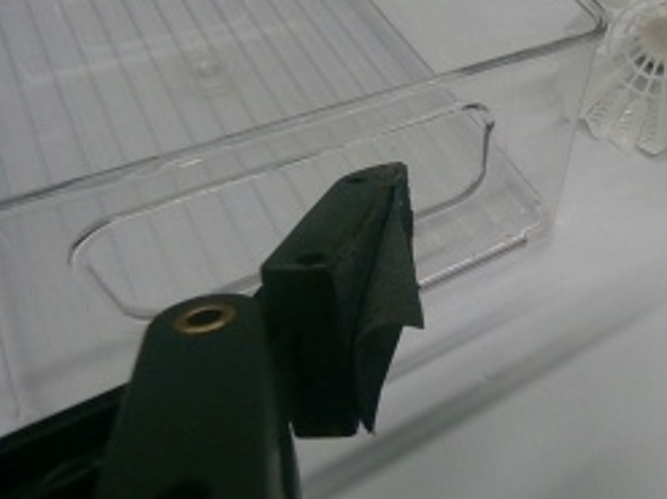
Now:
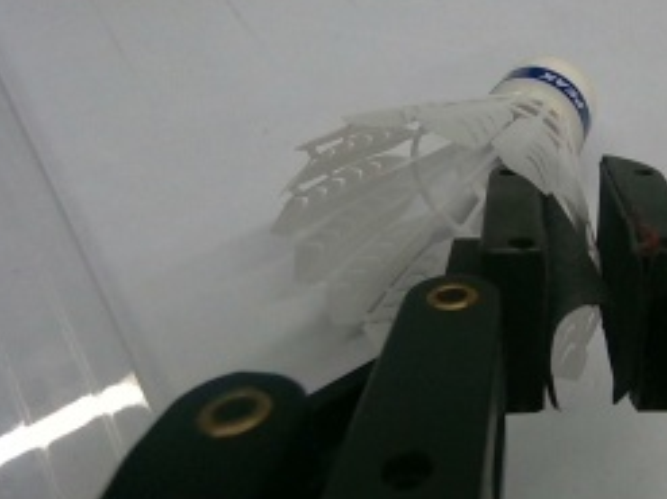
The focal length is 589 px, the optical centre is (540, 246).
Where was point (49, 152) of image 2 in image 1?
[403, 51]
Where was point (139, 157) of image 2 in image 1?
[448, 55]
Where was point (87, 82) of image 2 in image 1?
[413, 23]
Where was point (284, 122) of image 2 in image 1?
[519, 44]
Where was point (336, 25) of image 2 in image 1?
[536, 4]
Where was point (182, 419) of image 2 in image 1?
on the gripper
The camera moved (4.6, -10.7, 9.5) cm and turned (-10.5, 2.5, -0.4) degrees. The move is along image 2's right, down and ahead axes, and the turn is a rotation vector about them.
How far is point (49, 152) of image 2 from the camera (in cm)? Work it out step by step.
In image 1: (403, 51)
Lens distortion: small
With the camera's turn undone = (403, 51) rotated by (10.5, -2.5, 0.4) degrees = (365, -82)
Parallax in x = 365 - 49 = 316 px
Pixels from centre = 365 - 540 = -175 px
Depth = (focal length × move right - pixels from centre × move ahead) / parallax = (589 × 4.6 - (-175) × 9.5) / 316 = (2709.4 - (-1662.5)) / 316 = 4371.9 / 316 = 13.8 cm
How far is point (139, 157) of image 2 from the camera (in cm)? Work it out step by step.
In image 1: (448, 55)
Lens distortion: small
With the camera's turn undone = (448, 55) rotated by (10.5, -2.5, 0.4) degrees = (415, -76)
Parallax in x = 415 - 139 = 276 px
Pixels from centre = 415 - 540 = -125 px
Depth = (focal length × move right - pixels from centre × move ahead) / parallax = (589 × 4.6 - (-125) × 9.5) / 276 = (2709.4 - (-1187.5)) / 276 = 3896.9 / 276 = 14.1 cm
